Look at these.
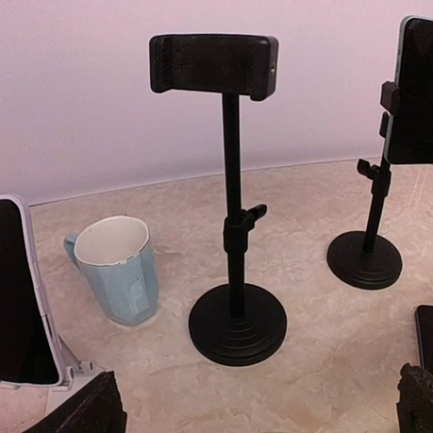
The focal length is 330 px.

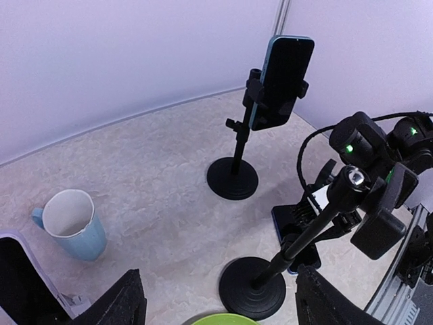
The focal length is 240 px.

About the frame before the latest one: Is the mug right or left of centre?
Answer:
left
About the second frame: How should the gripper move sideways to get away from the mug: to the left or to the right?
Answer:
right
